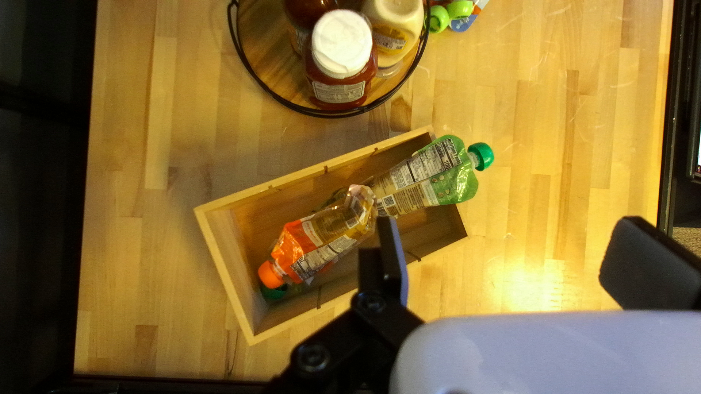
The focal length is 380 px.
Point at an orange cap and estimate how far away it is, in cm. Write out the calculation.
Pixel: (271, 279)
Endpoints: (261, 264), (277, 287)
Span in pixels = sqrt((277 - 261)^2 + (287 - 264)^2) = 28 px
True span: about 3.1 cm
Distance = focal length * true span / span in pixels = 380 * 3.1 / 28 = 42.1 cm
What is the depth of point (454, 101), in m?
0.512
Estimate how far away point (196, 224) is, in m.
0.495
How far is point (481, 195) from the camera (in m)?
0.515
